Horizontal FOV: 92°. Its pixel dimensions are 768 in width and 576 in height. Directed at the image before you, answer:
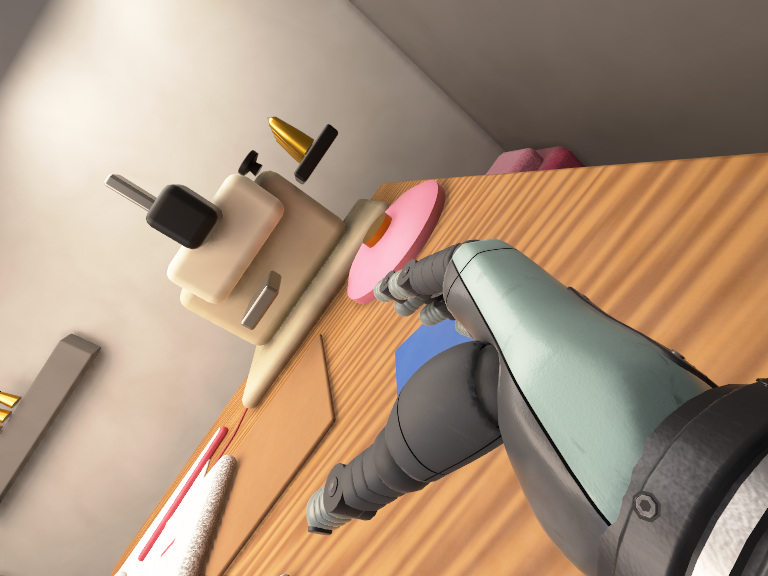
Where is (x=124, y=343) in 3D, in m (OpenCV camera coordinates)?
(-1.333, 0.285, 1.890)

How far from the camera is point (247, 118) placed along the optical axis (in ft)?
5.76

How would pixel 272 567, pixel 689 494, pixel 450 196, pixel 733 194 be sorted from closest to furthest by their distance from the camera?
1. pixel 689 494
2. pixel 733 194
3. pixel 272 567
4. pixel 450 196

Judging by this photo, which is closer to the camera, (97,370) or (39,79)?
(39,79)

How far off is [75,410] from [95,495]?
0.54 meters

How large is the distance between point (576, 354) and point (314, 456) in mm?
694

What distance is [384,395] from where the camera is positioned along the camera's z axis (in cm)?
59.4

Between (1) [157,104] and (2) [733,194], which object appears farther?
(1) [157,104]

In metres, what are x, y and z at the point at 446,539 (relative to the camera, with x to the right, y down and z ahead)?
(0.059, 0.238, 0.348)

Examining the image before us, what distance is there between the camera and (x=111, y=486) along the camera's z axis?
206.6cm

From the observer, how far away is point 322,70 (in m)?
1.77

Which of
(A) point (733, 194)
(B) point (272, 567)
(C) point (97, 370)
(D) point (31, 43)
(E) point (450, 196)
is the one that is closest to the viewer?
(A) point (733, 194)

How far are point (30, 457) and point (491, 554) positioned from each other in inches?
103.16

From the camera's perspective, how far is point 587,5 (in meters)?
0.99

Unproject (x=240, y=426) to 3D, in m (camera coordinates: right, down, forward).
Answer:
(-0.509, 0.492, 1.307)

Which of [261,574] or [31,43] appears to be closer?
[261,574]

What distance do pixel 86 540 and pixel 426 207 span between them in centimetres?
274.7

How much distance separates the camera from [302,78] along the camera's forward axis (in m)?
1.76

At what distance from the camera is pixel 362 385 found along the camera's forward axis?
0.68 meters

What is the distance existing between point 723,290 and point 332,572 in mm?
506

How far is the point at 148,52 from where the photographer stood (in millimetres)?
1609

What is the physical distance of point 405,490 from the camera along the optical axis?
11.7cm

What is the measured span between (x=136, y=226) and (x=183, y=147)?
0.44 m
